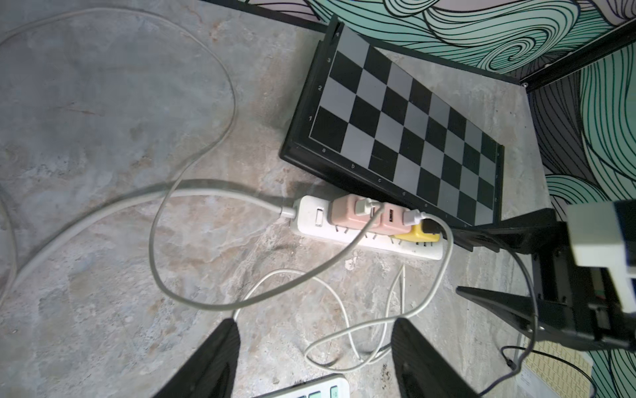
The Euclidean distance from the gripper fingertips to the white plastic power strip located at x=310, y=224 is 15.0 cm.
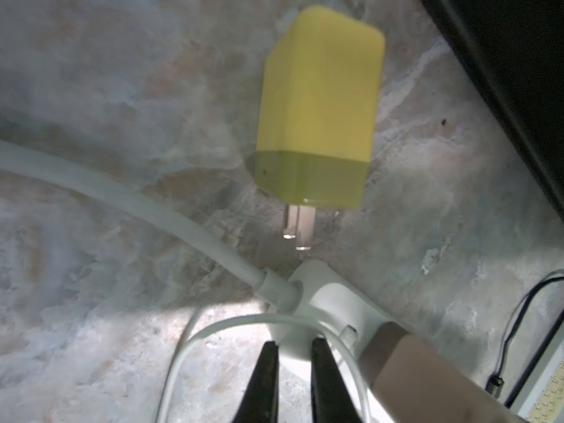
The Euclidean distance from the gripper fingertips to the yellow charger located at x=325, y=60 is 9.4 cm.
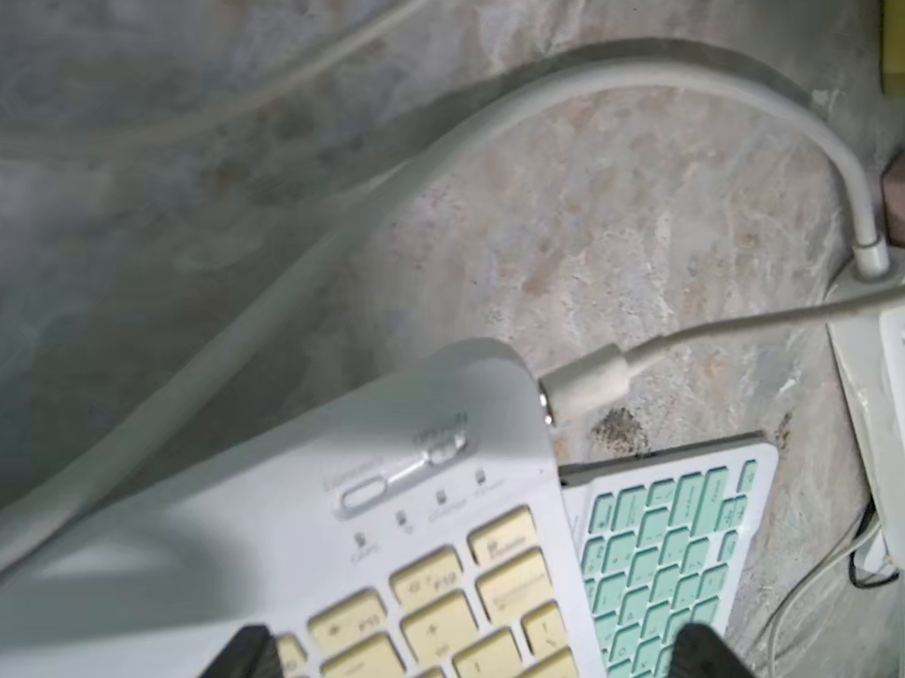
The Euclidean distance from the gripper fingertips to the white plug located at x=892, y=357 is 24.5 cm.
